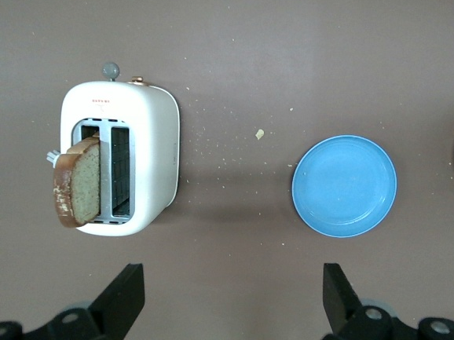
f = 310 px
From the camera's view, which way would the toaster have to be slid to move it toward the gripper, left or right?
Right.

If you cut the picture in two and binned the half with the toaster, which half, right or left, did you bin?
Left.

